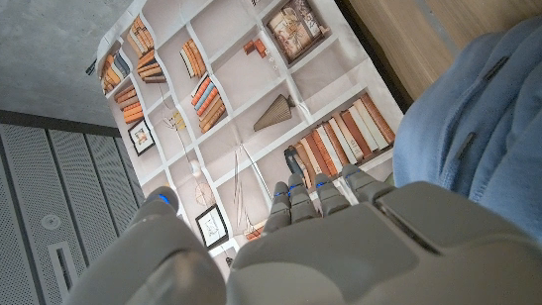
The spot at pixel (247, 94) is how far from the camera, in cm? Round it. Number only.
68
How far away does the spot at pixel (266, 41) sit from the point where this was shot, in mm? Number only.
659
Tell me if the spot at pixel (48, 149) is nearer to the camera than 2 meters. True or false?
true
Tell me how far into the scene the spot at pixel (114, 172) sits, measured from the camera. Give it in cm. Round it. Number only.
147
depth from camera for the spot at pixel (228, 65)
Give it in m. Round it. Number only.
0.70
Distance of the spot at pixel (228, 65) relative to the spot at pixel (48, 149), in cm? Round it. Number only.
127
